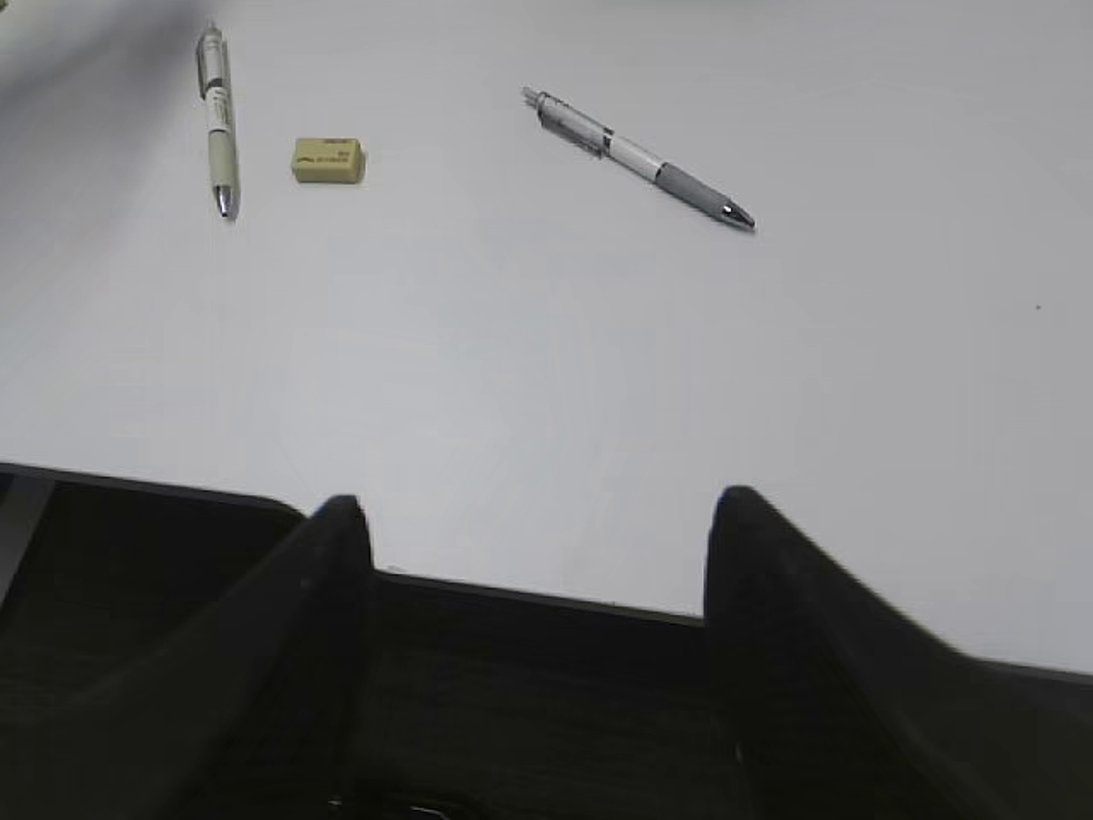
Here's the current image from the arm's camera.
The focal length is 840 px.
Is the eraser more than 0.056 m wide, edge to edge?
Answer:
nope
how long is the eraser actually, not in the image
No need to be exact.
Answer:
roughly 0.04 m
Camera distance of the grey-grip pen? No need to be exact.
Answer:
roughly 0.42 m
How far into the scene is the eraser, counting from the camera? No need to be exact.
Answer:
roughly 0.43 m
